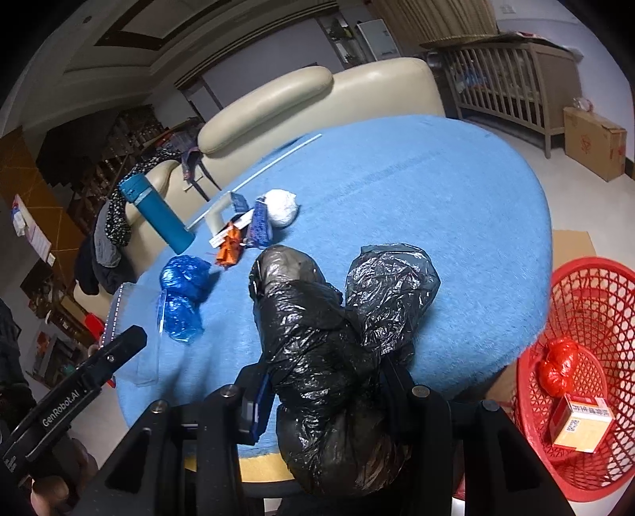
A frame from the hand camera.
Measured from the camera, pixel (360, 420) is 7.7 centimetres away.
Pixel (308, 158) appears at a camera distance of 54.0 centimetres.
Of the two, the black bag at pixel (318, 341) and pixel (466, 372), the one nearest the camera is the black bag at pixel (318, 341).
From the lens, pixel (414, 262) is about 11.1 centimetres away.
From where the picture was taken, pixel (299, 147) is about 66.2 centimetres away.
